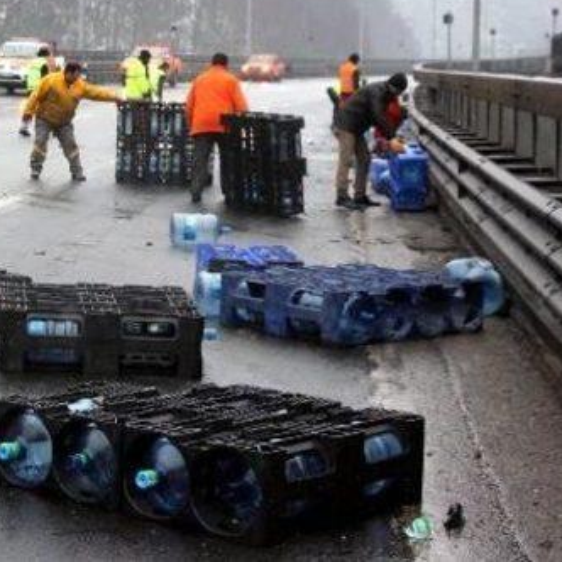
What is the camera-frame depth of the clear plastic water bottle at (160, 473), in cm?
524.6
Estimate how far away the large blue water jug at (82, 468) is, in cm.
544.5
